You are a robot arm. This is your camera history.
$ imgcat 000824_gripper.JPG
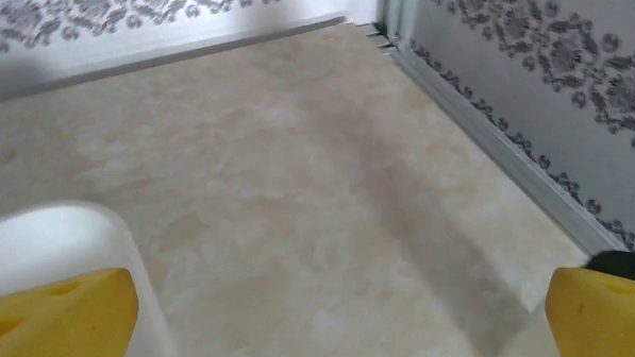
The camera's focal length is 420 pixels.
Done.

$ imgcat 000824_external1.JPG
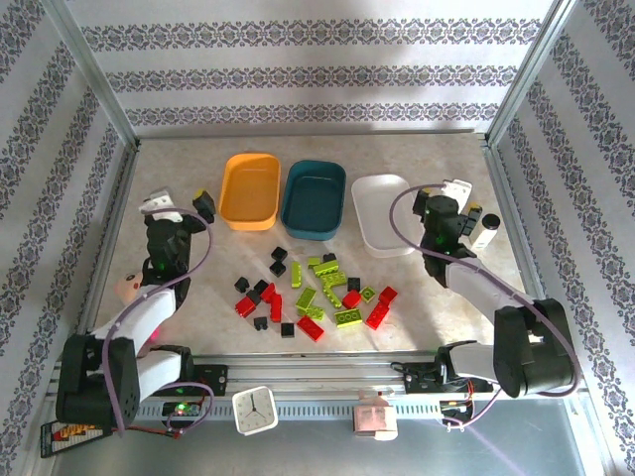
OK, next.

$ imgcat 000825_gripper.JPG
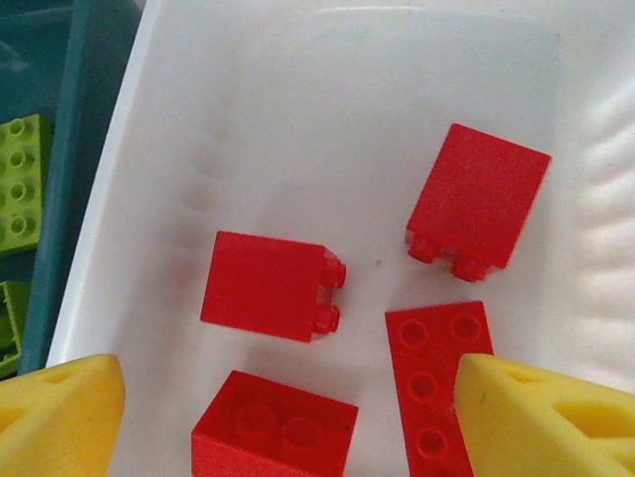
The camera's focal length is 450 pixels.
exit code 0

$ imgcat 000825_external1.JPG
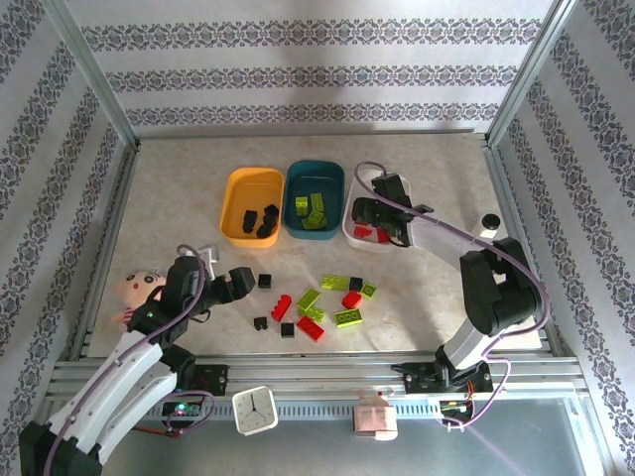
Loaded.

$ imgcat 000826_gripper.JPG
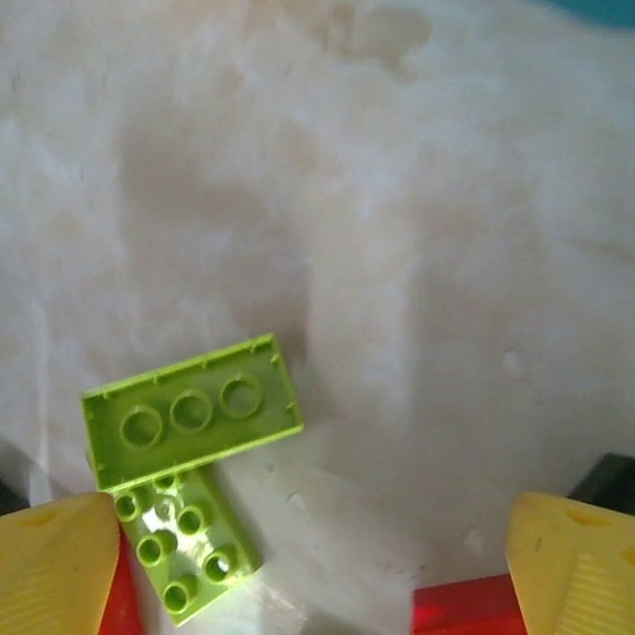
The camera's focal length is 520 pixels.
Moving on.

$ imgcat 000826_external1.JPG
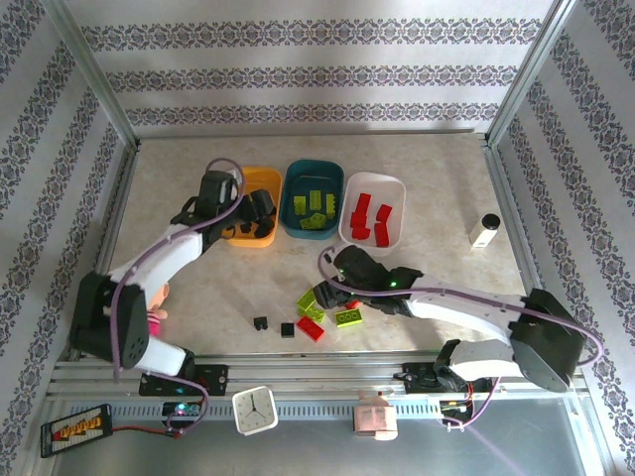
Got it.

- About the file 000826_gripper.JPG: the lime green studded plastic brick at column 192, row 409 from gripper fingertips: 7.9cm
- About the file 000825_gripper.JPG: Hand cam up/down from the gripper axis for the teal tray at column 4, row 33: up
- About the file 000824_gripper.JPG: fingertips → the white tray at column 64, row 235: 21.4cm
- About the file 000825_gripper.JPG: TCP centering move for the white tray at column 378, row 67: 3.8cm to the right / 4.4cm up
